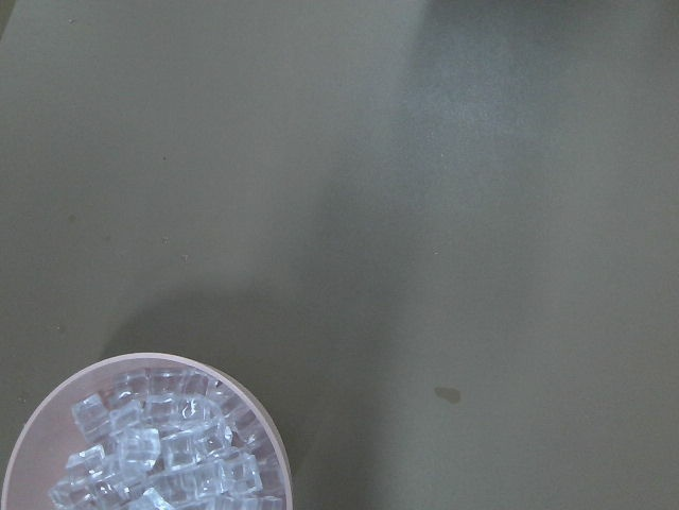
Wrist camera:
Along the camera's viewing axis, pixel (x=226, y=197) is 44 cm out.
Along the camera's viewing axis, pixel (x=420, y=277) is 42 cm out.
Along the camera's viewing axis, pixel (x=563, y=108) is 42 cm out.
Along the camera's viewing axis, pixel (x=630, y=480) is 38 cm out.
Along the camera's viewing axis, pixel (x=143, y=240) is 45 cm out.
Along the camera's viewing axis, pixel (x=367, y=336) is 41 cm out.
